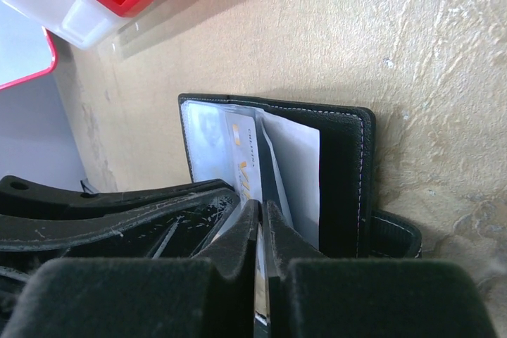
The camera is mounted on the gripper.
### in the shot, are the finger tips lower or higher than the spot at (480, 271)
Higher

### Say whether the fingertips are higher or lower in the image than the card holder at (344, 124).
Lower

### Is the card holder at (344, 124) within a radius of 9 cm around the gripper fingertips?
Yes

